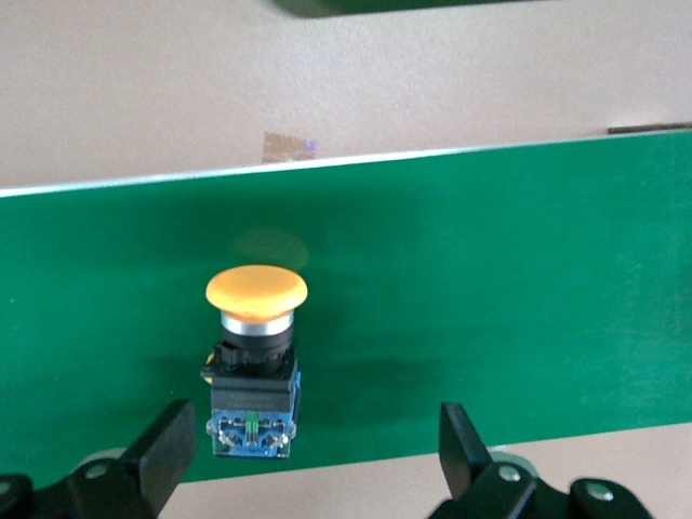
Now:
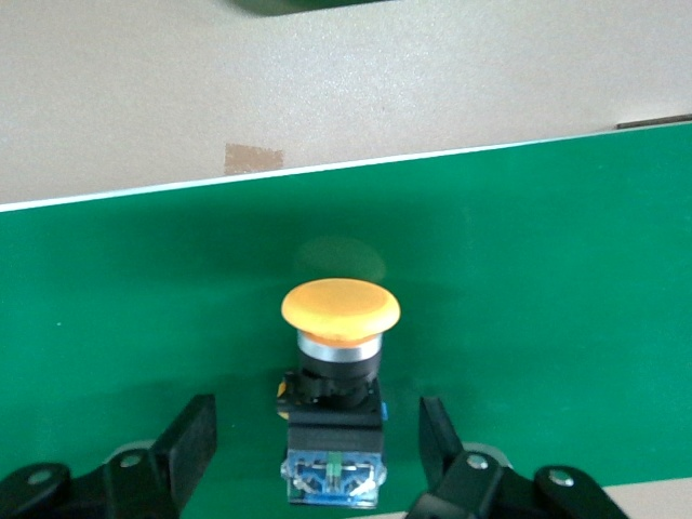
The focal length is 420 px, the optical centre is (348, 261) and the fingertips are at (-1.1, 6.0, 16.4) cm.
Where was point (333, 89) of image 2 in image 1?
[364, 87]
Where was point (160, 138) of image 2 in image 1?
[204, 126]
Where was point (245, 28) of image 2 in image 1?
[287, 28]
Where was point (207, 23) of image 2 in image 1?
[252, 22]
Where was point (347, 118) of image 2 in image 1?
[375, 113]
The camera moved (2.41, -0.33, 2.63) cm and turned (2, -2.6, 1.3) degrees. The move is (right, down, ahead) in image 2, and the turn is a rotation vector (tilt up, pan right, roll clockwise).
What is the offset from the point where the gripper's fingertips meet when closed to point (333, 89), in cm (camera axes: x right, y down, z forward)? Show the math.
Same point in image 1: (364, 87)
Lens distortion: small
With the camera's turn undone = (364, 87) rotated by (-2, 2.6, -1.3) degrees = (379, 103)
Disparity in x = 379 - 333 = 46 px
Pixels from centre = 379 - 348 = 31 px
Depth = (focal length * move right - pixels from centre * move ahead) / disparity = (420 * 2.41 - 31 * 2.63) / 46 = (1012.2 - 81.53) / 46 = 930.67 / 46 = 20.2 cm
Right of the camera = (x - centre x) * depth / focal length = (333 - 348) * 20.2 / 420 = -0.7 cm
Down from the camera = (y - centre y) * depth / focal length = (89 - 261) * 20.2 / 420 = -8.3 cm
Offset = (right, down, depth) - fingertips = (-0.7, -8.3, 20.2) - (-1.1, 6.0, 16.4) = (0.4, -14.3, 3.8) cm
If I closed now, would that point be between the fingertips? no
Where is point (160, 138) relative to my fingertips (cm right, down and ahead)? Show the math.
Same point in image 1: (204, 126)
Lens distortion: small
With the camera's turn undone = (204, 126) rotated by (-2, 2.6, -1.3) degrees = (224, 147)
Disparity in x = 224 - 160 = 64 px
Pixels from centre = 224 - 348 = -124 px
Depth = (focal length * move right - pixels from centre * move ahead) / disparity = (420 * 2.41 - (-124) * 2.63) / 64 = (1012.2 - (-326.12)) / 64 = 1338.32 / 64 = 20.9 cm
Right of the camera ≈ -9.5 cm
Down from the camera ≈ -6.2 cm
Offset = (right, down, depth) - fingertips = (-9.5, -6.2, 20.9) - (-1.1, 6.0, 16.4) = (-8.4, -12.2, 4.5) cm
If I closed now, would that point be between the fingertips? no
